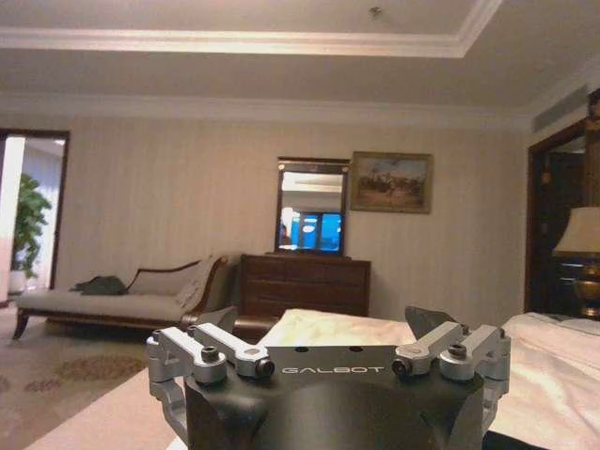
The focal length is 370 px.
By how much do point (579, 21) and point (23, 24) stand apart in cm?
384.0

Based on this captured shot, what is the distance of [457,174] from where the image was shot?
3.532m

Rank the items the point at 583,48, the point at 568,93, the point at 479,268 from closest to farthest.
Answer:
the point at 583,48, the point at 568,93, the point at 479,268

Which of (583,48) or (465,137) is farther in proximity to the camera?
(465,137)

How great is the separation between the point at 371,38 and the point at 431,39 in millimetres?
430

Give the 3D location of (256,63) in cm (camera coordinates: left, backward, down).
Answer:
(35.1, -298.2, -129.4)

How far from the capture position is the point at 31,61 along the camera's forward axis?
317.1 centimetres

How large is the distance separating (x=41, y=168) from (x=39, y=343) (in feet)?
6.367

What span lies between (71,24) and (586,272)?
393.8cm

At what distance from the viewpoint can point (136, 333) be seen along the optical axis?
337.0 centimetres

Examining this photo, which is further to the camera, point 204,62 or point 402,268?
point 402,268

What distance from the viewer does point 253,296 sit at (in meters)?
3.118

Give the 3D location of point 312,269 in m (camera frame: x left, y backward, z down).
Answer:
(-0.104, -3.101, 0.368)

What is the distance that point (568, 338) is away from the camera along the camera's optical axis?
1313 mm

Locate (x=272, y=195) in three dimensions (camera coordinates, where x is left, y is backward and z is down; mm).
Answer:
(270, -3616, -283)

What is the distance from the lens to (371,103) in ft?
11.851

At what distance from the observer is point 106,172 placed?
3725mm

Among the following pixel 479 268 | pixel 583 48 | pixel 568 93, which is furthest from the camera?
pixel 479 268

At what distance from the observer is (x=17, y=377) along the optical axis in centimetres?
227.1

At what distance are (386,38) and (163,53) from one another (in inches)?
67.34

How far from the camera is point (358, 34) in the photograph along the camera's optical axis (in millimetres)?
2690

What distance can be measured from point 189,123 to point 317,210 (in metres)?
1.550
